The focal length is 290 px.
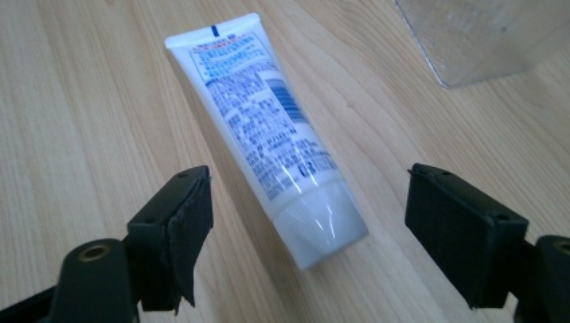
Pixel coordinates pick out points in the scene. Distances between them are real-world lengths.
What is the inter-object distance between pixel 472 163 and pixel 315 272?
115 millimetres

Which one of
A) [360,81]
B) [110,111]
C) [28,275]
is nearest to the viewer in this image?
[28,275]

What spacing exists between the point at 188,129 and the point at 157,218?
0.110m

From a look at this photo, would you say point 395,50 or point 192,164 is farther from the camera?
point 395,50

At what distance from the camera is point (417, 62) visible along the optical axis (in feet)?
0.648

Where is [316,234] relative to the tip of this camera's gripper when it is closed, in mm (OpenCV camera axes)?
(5, 26, 17)

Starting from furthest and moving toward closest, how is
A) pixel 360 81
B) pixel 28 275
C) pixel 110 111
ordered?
1. pixel 360 81
2. pixel 110 111
3. pixel 28 275

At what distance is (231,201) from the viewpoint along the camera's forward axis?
155mm

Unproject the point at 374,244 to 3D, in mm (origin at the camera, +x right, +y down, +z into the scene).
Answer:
(47, 44, 153)

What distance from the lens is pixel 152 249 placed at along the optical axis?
2.52 inches

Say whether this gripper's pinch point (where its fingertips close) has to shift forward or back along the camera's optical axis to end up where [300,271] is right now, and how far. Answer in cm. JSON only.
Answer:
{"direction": "forward", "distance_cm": 3.4}

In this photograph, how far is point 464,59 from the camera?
0.170 meters

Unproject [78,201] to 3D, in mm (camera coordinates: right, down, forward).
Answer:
(-106, 21, 149)

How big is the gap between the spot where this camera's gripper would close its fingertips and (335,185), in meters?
0.027

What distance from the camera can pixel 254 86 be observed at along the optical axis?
150 millimetres

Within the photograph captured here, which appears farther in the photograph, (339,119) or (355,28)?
(355,28)

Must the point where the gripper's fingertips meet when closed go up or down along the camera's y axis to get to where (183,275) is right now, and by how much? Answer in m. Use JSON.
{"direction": "down", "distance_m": 0.021}

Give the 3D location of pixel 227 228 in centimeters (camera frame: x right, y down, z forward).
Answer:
(-2.9, 3.4, 15.0)

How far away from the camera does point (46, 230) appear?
143mm

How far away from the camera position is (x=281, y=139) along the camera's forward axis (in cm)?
13.6

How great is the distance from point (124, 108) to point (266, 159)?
0.314 ft

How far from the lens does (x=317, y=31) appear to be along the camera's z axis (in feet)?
0.658

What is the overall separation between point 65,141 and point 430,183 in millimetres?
180

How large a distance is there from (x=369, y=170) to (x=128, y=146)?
0.445 ft

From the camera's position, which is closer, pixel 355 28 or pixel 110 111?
pixel 110 111

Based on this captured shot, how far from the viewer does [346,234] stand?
13.1 centimetres

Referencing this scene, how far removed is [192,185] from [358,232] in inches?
3.28
